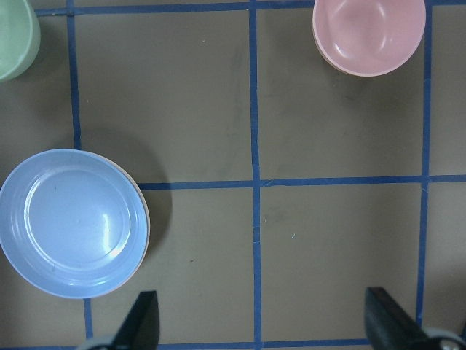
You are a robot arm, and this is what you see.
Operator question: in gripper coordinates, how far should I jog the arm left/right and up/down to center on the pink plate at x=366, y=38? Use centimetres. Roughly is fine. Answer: 16 centimetres to the right, 21 centimetres up.
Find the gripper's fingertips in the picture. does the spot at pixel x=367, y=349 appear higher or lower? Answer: Lower.
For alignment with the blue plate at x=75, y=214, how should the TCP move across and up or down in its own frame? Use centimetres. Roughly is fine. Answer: 24 centimetres to the left, 3 centimetres down.
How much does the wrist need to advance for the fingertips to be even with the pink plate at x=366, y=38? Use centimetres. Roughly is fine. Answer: 32 centimetres.
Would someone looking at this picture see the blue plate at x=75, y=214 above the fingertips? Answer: Yes.
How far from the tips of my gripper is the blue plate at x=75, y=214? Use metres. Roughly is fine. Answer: 0.39 metres.
